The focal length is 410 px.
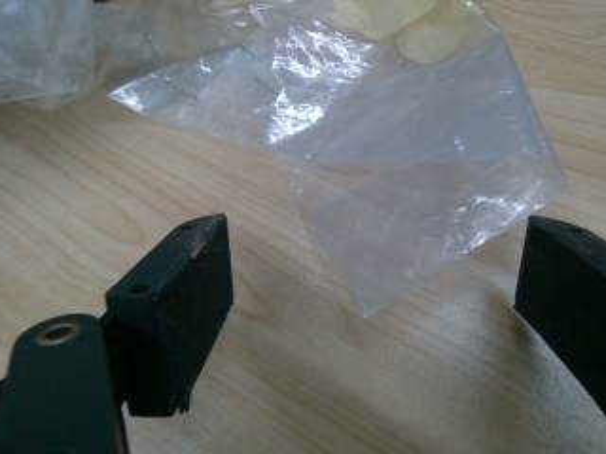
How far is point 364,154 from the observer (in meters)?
0.13

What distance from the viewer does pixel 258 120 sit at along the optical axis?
0.483 ft

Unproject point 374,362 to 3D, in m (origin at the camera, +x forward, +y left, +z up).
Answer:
(0.101, -0.018, -0.034)

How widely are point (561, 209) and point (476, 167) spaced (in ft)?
0.09

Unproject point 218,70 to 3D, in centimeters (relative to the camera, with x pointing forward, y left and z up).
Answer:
(16.3, 3.2, 6.1)

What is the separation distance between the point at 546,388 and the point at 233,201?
9.9cm

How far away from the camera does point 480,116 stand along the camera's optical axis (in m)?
0.14

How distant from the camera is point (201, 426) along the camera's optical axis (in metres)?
0.10

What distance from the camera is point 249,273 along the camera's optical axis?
0.387ft

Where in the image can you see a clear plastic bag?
(385, 142)

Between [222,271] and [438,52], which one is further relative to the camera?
[438,52]

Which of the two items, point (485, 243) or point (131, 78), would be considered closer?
point (485, 243)

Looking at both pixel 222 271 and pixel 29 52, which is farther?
pixel 29 52

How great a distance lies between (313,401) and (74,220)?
0.09 m

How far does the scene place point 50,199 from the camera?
14.0cm

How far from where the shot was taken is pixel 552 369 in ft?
0.31

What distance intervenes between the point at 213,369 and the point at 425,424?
0.174 ft

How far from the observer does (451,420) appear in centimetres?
9.2
